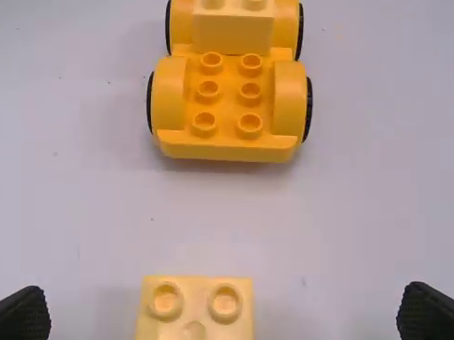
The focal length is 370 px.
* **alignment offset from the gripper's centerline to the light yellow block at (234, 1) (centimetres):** 0 right; 7 up
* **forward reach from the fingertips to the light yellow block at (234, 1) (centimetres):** 9
